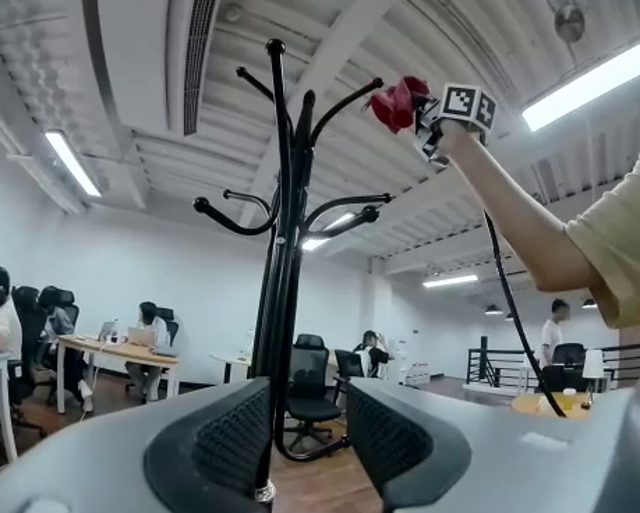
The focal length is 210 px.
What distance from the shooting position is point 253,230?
0.290 m

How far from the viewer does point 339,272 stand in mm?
4023

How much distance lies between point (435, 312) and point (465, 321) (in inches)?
43.20

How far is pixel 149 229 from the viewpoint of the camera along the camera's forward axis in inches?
106.70

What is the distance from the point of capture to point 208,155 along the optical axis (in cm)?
218.8

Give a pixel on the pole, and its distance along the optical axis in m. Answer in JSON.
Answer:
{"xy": [279, 250], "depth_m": 0.284}

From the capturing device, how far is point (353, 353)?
245.3 cm

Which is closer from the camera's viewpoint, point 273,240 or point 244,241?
point 273,240

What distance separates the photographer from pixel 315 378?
79.48 inches

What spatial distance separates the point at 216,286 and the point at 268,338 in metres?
3.131

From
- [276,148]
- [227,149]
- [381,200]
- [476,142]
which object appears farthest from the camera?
[227,149]

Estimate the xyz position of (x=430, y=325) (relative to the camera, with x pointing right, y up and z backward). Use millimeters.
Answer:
(2674, -1614, -4609)

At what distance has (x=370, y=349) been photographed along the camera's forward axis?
2.608m

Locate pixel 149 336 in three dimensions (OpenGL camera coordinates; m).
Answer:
(-1.735, -0.786, -1.673)

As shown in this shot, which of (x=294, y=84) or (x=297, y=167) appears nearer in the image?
(x=297, y=167)

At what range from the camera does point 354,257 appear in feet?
14.082

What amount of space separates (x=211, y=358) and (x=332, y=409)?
1999 millimetres

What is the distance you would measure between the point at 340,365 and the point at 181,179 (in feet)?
10.818
